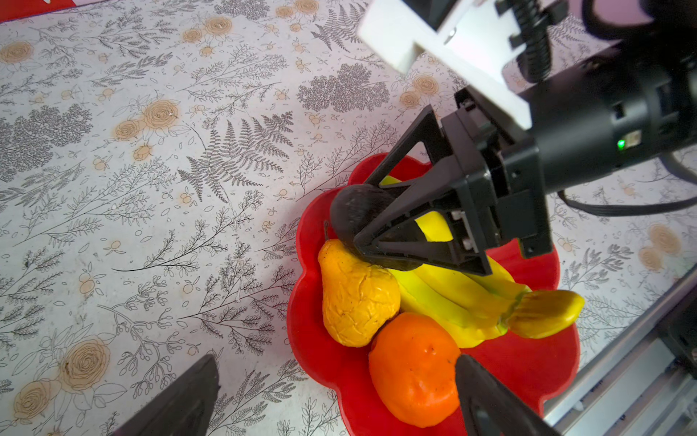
Do you see a black avocado anywhere? Yes or no? -> Yes.
Estimate the distance between the camera and the orange. Use centimetres. Round it. Don't guess: give "absent" if it isn't shown. -> 16 cm.
How far is the red scalloped fruit bowl at pixel (529, 362) from me, looking through this camera? Use centimetres. Round it. Don't guess: give "absent" if it isn't shown. -> 20 cm.
Say the depth of the surface at (124, 33). Use centimetres. Round it. -> 35 cm.
In terms of depth, which comes first from the camera: the surface at (191, 416) or the surface at (327, 34)? -> The surface at (191, 416).
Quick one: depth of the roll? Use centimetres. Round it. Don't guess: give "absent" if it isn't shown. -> absent
Where in the image can you see the bumpy pear? Don't guess: give "absent" if it isn't shown. -> (354, 298)
